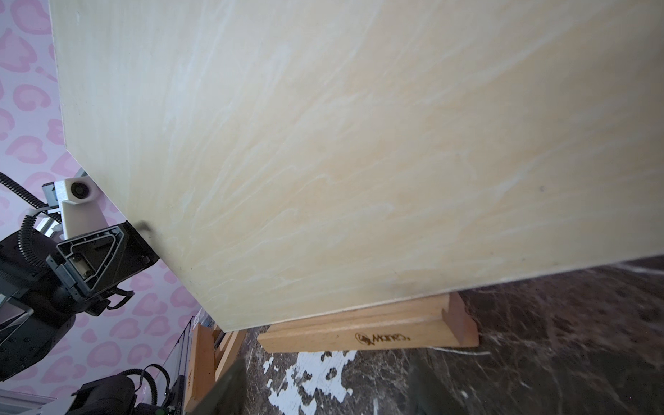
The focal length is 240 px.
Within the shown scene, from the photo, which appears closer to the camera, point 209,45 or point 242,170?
point 209,45

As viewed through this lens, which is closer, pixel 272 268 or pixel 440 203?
pixel 440 203

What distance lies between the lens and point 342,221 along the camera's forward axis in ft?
0.426

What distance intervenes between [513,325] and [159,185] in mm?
277

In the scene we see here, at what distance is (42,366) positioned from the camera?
0.584 m

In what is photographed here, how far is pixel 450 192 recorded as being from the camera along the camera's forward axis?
98mm

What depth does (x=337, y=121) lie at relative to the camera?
0.339ft

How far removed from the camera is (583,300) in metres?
0.129

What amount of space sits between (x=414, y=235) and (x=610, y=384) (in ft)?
0.339

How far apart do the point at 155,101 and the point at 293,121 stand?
111 mm

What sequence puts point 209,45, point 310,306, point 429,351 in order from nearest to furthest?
point 209,45 → point 429,351 → point 310,306

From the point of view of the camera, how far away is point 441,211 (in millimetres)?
104

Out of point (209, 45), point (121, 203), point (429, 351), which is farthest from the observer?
point (121, 203)

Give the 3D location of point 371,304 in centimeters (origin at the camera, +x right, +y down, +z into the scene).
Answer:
(2.6, 5.9, 15.8)

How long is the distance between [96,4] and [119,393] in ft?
1.678

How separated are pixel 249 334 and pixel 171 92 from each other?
0.353 m

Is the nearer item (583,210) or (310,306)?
(583,210)

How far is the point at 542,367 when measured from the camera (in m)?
0.128

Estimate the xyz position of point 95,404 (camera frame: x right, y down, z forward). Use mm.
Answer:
(-354, 276, 350)

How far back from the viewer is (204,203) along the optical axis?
0.603 feet

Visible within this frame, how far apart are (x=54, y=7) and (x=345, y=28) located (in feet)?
0.745

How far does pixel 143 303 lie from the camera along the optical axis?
66.2cm

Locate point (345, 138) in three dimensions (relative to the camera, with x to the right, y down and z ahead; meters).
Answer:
(0.006, -0.028, 0.106)
